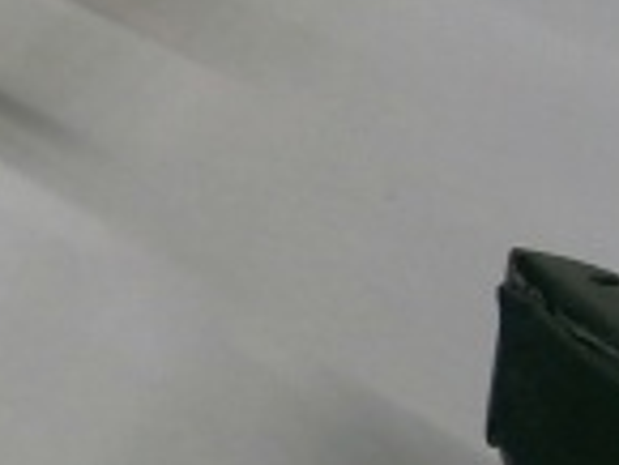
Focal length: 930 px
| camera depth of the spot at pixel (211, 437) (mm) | 129 |
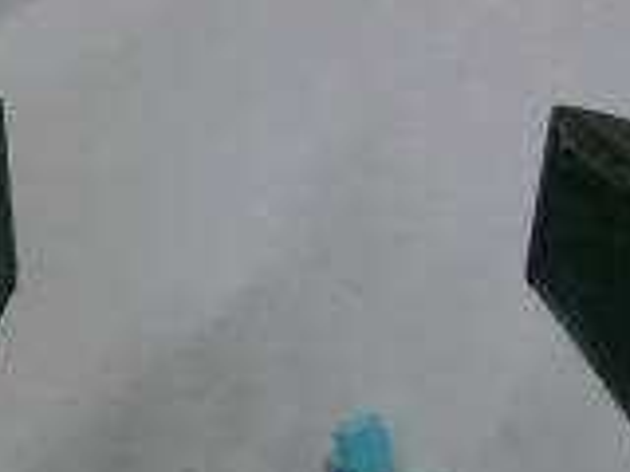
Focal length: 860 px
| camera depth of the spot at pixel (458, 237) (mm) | 163 |
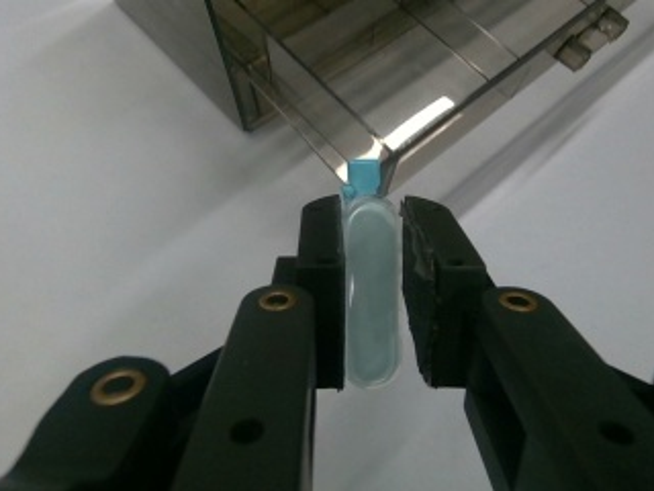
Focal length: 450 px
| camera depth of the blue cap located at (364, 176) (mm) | 101 |
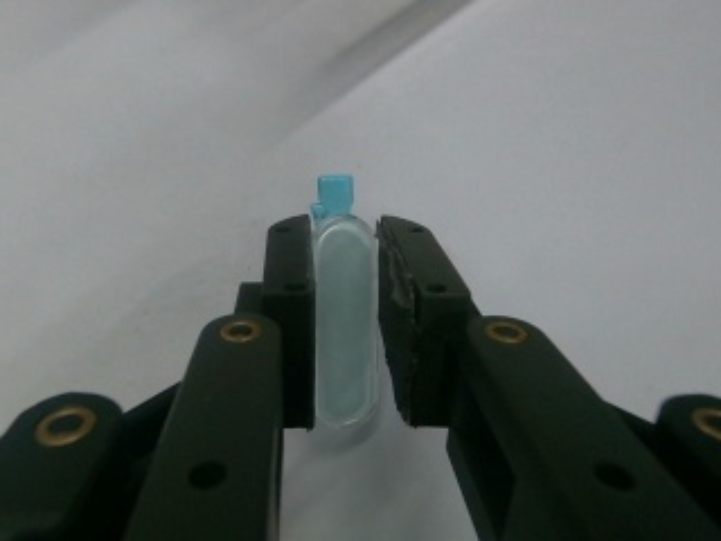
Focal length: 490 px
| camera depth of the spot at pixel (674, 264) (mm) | 139 |
